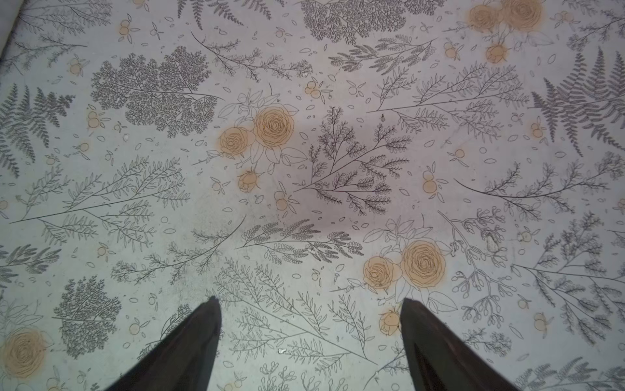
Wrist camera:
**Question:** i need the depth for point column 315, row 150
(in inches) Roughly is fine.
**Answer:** 8

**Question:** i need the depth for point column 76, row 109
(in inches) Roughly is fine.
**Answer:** 9

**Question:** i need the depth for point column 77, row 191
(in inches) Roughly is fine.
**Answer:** 8

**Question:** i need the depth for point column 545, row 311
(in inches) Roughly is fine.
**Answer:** 8

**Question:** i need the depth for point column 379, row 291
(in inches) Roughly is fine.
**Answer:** 8

